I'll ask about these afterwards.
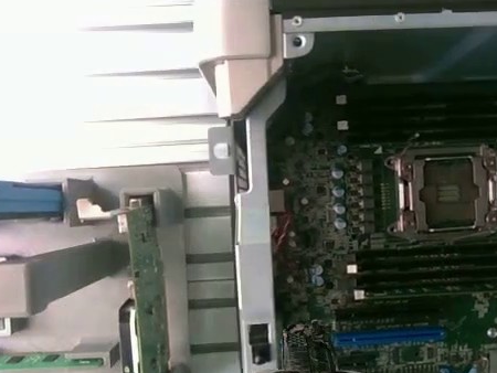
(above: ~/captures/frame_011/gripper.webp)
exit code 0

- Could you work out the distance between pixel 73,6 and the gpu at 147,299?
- Around 26 centimetres.
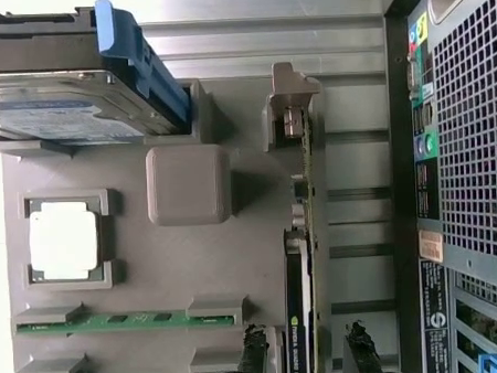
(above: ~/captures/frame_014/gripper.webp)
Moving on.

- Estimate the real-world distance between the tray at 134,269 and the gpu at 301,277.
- Around 13 centimetres.
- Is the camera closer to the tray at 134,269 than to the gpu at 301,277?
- No.
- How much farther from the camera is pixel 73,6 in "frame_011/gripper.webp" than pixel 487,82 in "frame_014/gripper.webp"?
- 21 centimetres.
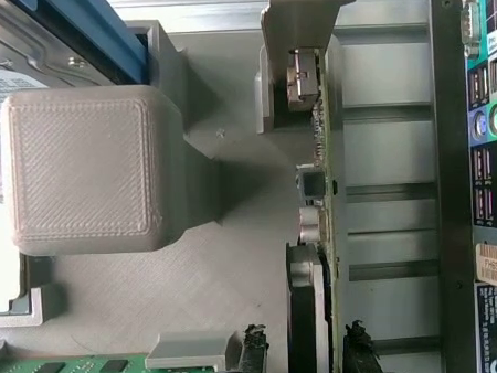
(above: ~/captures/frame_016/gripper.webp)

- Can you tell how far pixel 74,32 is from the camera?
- Around 12 centimetres.
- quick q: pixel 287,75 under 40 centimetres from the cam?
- Yes.
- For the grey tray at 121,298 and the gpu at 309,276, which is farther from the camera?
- The grey tray.
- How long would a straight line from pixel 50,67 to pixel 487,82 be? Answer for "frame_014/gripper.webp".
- Around 17 centimetres.
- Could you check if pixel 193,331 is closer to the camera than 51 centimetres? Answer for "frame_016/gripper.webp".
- Yes.
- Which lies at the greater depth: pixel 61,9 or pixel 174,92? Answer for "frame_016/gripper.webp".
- Pixel 174,92.
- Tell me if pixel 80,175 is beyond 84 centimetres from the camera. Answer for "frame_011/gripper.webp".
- No.
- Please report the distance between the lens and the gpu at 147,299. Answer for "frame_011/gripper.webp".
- Around 32 centimetres.
